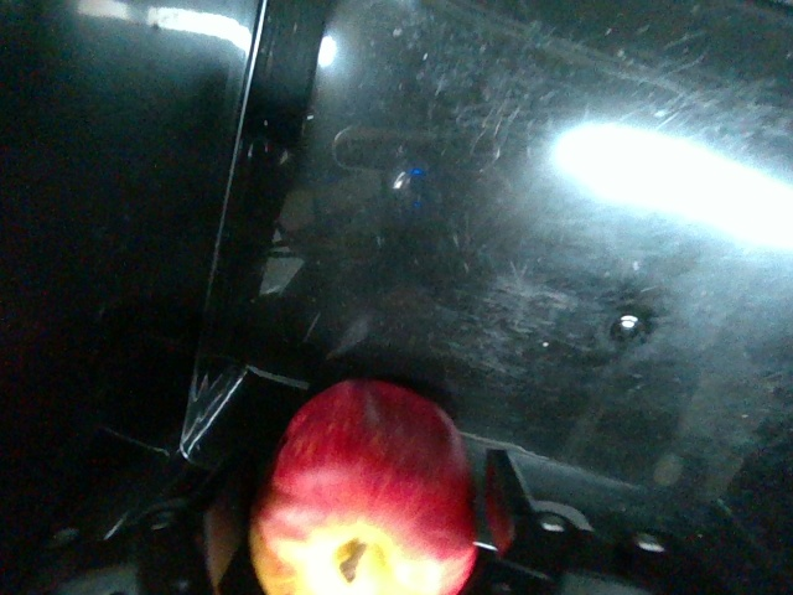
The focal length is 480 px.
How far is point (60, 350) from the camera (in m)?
0.107
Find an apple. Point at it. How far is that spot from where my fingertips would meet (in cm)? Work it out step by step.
Where the fingertips would meet: pixel (370, 484), depth ≈ 16.4 cm
Apple: pixel (362, 511), depth ≈ 12.2 cm
Ahead = object depth - fingertip depth = 12.2 - 16.4 = -4.2 cm
Right of the fingertips ≈ 0.1 cm
Down from the fingertips ≈ -0.9 cm
Total distance = √(ahead² + right² + down²) = √((-4.2)² + 0.1² + (-0.9)²) = 4.3 cm
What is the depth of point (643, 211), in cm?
15.9
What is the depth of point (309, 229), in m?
0.168
